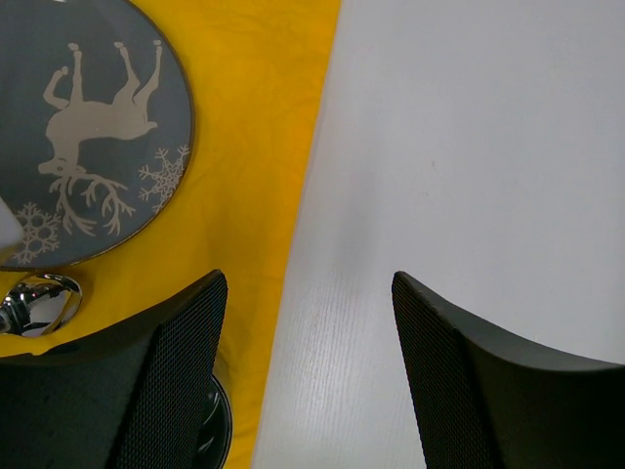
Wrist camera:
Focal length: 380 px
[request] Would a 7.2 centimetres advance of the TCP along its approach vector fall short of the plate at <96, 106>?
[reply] yes
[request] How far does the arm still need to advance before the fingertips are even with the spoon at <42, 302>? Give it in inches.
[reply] about 1.7 inches
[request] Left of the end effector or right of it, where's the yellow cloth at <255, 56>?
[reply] left
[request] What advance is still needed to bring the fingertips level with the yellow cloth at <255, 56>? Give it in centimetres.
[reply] about 22.2 centimetres
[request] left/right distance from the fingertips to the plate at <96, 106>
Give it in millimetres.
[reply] left 158 millimetres
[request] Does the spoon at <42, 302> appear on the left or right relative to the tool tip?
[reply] left
